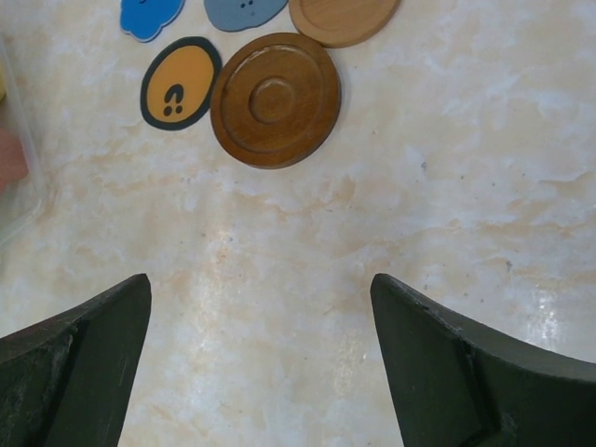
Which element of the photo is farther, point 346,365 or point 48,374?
point 346,365

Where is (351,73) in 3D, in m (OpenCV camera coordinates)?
(0.040, -0.115, 0.311)

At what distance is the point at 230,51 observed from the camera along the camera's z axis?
0.349 metres

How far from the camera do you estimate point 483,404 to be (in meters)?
0.075

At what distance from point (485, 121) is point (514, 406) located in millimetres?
250

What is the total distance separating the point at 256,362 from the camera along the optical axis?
0.311 m

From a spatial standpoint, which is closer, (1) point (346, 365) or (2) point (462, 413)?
(2) point (462, 413)

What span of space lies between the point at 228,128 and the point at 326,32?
4.21 inches

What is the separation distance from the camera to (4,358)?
2.68 inches

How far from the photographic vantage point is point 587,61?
0.263 metres

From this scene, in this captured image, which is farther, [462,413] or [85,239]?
[85,239]

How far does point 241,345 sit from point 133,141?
21.5 centimetres

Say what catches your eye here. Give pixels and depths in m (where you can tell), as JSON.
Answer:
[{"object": "clear plastic tray", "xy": [26, 186]}, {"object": "marbled beige table", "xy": [435, 234], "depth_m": 0.280}, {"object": "ringed dark wooden disc", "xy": [275, 99], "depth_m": 0.324}]

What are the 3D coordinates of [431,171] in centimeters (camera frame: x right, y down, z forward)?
(9.2, -3.6, 28.5)

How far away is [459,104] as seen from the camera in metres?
0.284

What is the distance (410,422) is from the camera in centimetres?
11.2

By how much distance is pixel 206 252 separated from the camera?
0.335m

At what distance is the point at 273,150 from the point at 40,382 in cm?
26.0
